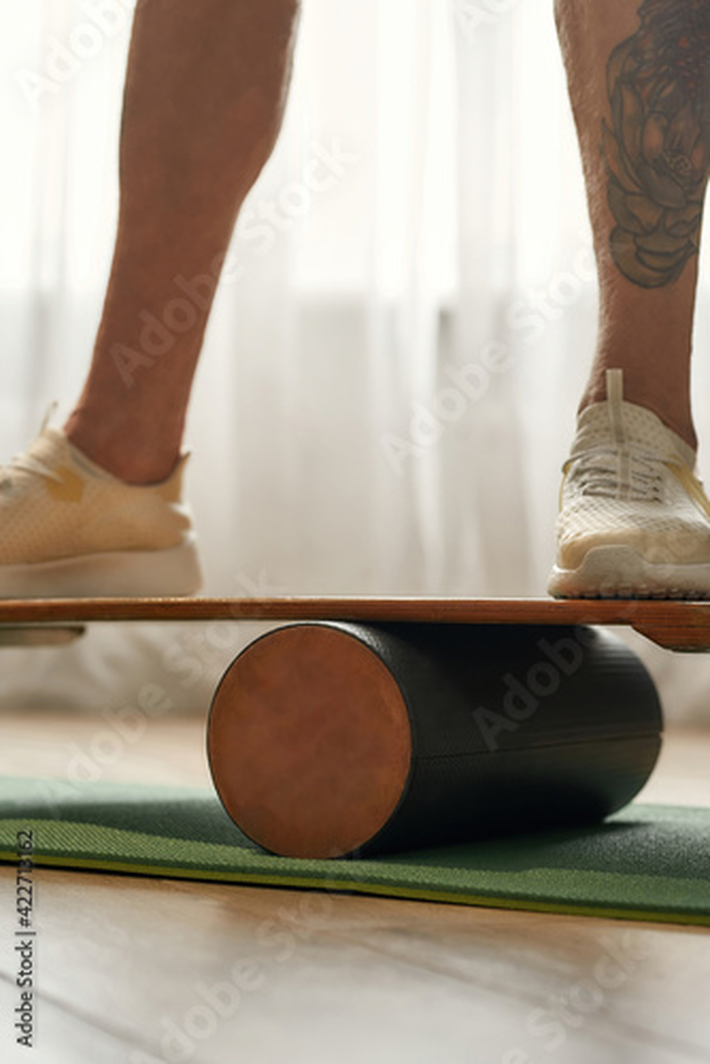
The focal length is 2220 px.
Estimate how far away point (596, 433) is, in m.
1.554
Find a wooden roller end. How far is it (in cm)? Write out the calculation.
Pixel: (309, 741)
Edge pixels: (302, 626), (317, 856)
Apparent size = sqrt((317 - 302)^2 + (856 - 626)^2) = 230 px
Actual size ≈ 15.3 cm
Depth = focal length * actual size / apparent size = 2220 * 15.3 / 230 = 147.7 cm
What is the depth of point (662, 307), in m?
1.581
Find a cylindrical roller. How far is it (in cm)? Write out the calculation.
Pixel: (426, 735)
Edge pixels: (209, 747), (660, 718)
Apparent size = sqrt((660 - 209)^2 + (747 - 718)^2) = 452 px
Actual size ≈ 30.4 cm
Depth = focal length * actual size / apparent size = 2220 * 30.4 / 452 = 149.3 cm
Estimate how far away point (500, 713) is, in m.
1.534
